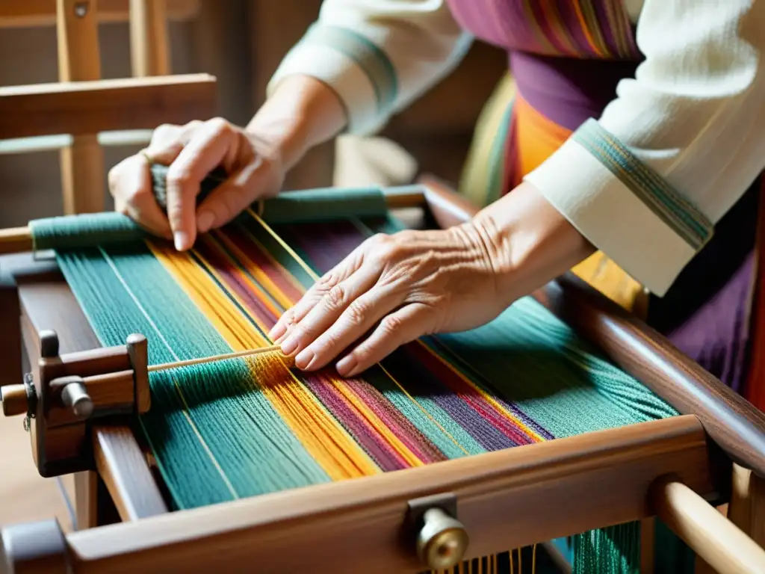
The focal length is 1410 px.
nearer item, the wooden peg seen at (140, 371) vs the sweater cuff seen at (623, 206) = the wooden peg
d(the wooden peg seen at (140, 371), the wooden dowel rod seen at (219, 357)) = 3.3 inches
